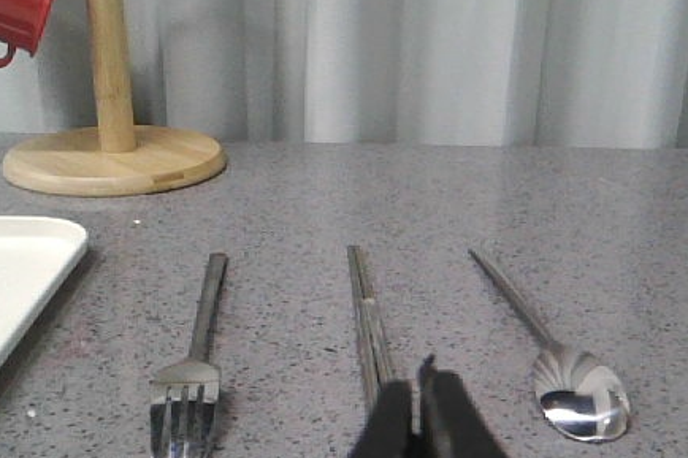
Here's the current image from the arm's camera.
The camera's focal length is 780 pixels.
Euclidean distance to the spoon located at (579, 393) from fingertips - 20.4 centimetres
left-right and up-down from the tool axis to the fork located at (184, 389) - 8.6 centimetres to the left; 8.9 centimetres down
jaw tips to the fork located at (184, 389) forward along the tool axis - 15.1 centimetres
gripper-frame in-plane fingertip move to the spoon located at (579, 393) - 6.3 centimetres to the right; 10.0 centimetres down
